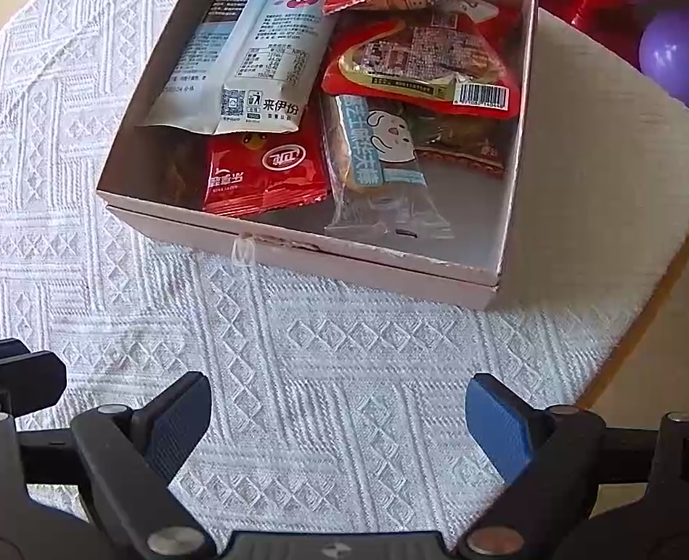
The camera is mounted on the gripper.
**Question:** Quick one: depth of the white tablecloth at (x=41, y=215)? Roughly is fine. Tell me briefly.
**Answer:** The depth is 33 cm.

**Question:** Need depth of the matt pink cardboard box at (x=353, y=266) from the camera. Roughly is fine. Tell me briefly.
**Answer:** About 25 cm.

**Question:** Which has the lower depth value, the surface at (x=417, y=174) or the surface at (x=141, y=264)? Tell me briefly.
**Answer:** Going with the surface at (x=417, y=174).

**Question:** How much distance separates the camera from the surface at (x=405, y=55)? Roughly is fine. Tell me briefly.
**Answer:** The camera is 25 cm from the surface at (x=405, y=55).

